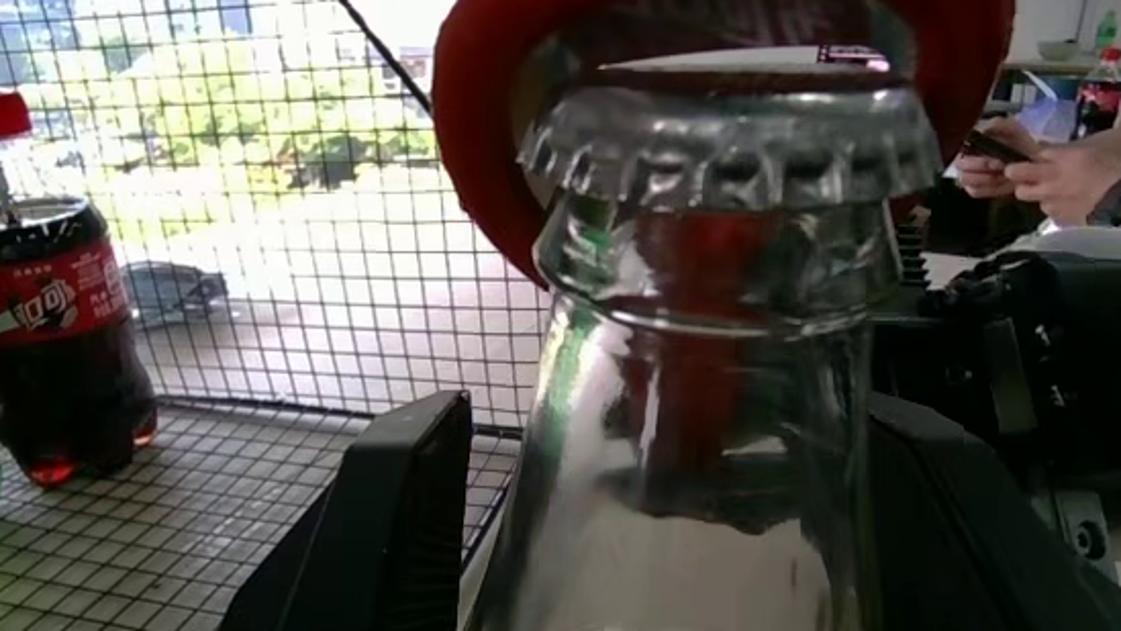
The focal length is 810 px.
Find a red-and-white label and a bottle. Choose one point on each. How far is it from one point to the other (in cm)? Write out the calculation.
Red-and-white label: at (15, 305), depth: about 30.7 cm
Bottle: at (25, 250), depth: about 30.4 cm
Offset across the image: about 2.2 cm
Depth offset = 30.7 - 30.4 = 0.3 cm
Straight-line distance = sqrt(offset across the image^2 + depth offset^2) = sqrt(2.2^2 + 0.3^2) = 2.2 cm
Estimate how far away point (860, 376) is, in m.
0.074
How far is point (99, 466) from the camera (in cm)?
34.8
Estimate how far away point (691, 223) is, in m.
0.066
